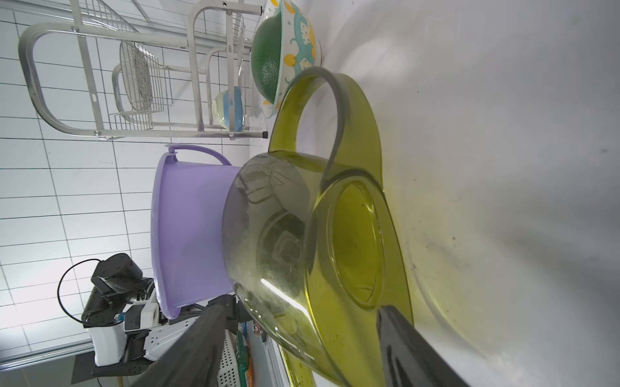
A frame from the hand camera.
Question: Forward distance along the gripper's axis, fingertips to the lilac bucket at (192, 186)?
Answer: about 0.163m

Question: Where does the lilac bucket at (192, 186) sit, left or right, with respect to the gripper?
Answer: left

